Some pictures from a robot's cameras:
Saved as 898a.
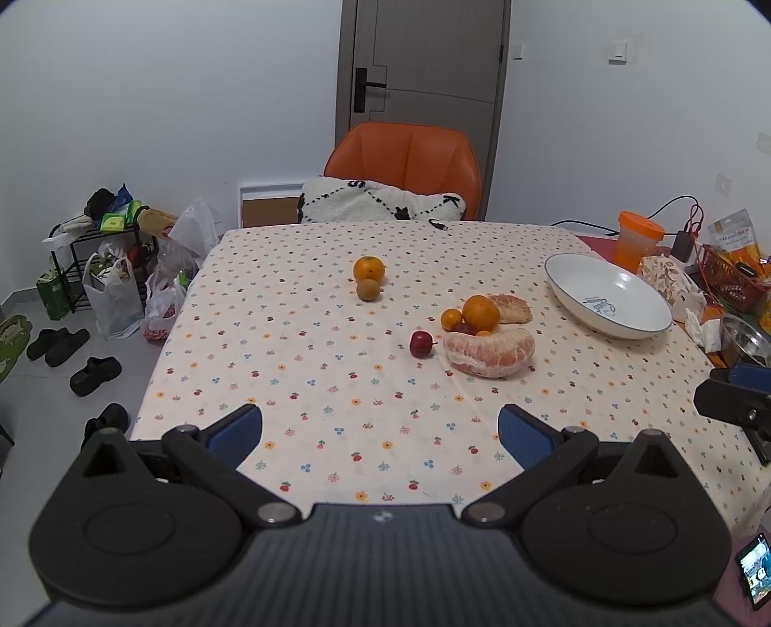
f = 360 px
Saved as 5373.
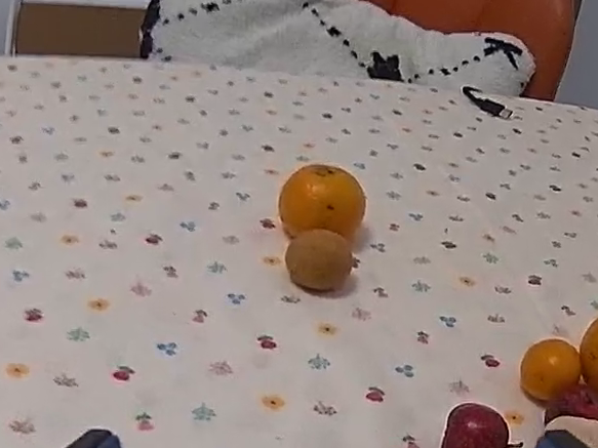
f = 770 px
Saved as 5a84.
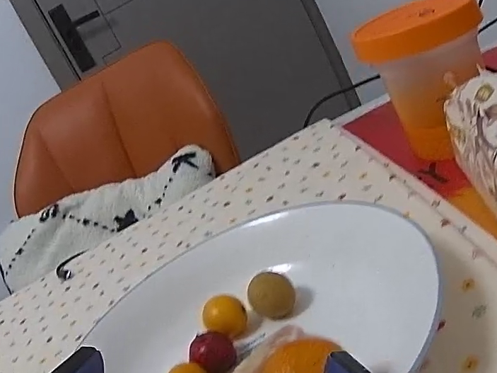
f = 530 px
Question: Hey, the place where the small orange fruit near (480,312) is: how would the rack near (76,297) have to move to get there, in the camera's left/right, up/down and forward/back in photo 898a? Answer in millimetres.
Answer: 1817 mm right / 131 mm down / 1115 mm back.

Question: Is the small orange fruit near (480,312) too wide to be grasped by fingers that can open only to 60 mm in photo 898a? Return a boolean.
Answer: False

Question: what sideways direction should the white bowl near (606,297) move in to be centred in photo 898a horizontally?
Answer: Left.

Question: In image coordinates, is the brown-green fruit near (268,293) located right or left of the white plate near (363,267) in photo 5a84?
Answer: Left.

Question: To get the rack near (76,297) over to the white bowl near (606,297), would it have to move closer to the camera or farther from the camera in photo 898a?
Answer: Closer.

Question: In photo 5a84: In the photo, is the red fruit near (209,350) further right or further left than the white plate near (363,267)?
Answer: Left.

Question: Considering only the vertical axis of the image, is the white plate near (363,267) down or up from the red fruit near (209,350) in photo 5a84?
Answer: Up.

